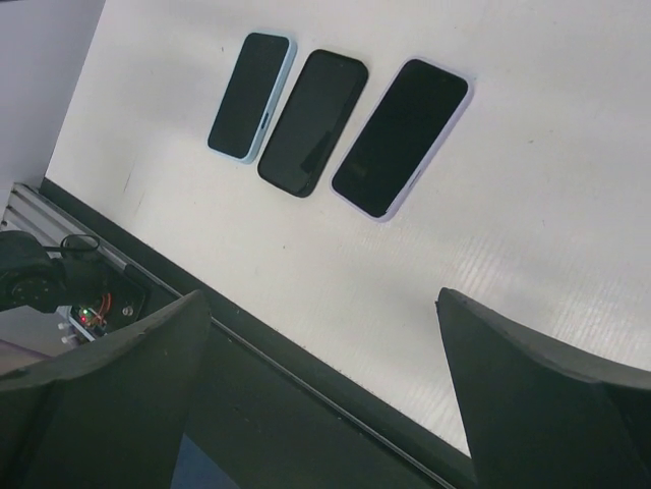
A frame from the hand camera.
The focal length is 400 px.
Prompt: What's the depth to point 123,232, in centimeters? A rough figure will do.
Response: 55 cm

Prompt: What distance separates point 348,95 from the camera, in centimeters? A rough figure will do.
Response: 39 cm

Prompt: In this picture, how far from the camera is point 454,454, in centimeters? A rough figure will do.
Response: 33 cm

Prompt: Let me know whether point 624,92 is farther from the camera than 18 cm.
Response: yes

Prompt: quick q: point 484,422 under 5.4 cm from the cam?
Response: no

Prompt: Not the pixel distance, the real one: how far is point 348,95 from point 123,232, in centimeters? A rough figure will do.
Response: 37 cm

